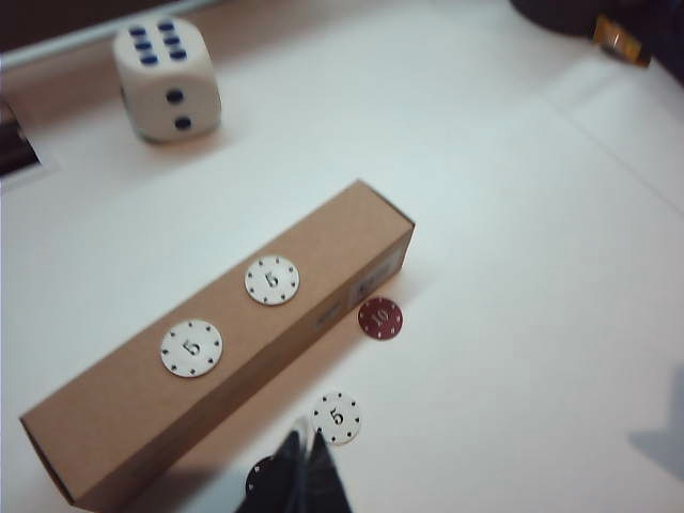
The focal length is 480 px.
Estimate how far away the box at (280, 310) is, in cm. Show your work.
Physical span ≈ 29.0 cm
Opposite edges: (51, 476), (407, 219)
Span in pixels = √((407 − 51)² + (476 − 219)²) = 439 px
Depth = focal length × physical span ÷ span in pixels = 480 × 29.0 ÷ 439 = 31.7 cm
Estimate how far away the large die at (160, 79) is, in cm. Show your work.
Physical span ≈ 8.1 cm
Opposite edges: (122, 89), (211, 67)
Span in pixels = √((211 − 122)² + (89 − 67)²) = 92 px
Depth = focal length × physical span ÷ span in pixels = 480 × 8.1 ÷ 92 = 42.3 cm
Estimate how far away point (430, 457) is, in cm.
36.6
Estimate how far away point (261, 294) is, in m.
0.342
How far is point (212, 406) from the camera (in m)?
0.327
